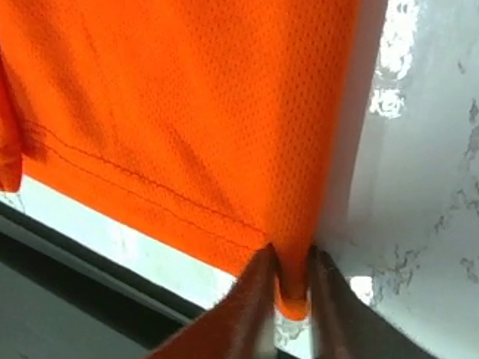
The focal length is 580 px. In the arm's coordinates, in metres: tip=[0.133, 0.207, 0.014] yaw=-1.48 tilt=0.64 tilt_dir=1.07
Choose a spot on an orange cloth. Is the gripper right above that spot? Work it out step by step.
Orange cloth: pixel (115, 11)
Where the gripper would land: (292, 262)
Error right in the image: about -0.050 m
Error up in the image: about 0.059 m
Image right, in the arm's axes = (cos(yaw), sin(yaw)) = (cos(-1.48), sin(-1.48)) = (0.091, -0.996)
Image up, in the arm's axes = (-sin(yaw), cos(yaw)) = (0.996, 0.091)
Move = error right * image right + error up * image up = -0.050 * (0.091, -0.996) + 0.059 * (0.996, 0.091) = (0.054, 0.055) m
New position = tip + move = (0.133, 0.207) + (0.054, 0.055) = (0.187, 0.262) m
Distance to move = sqrt(0.054^2 + 0.055^2) = 0.077 m
Lined up (within 0.02 m)? 0.077 >= 0.02, so no
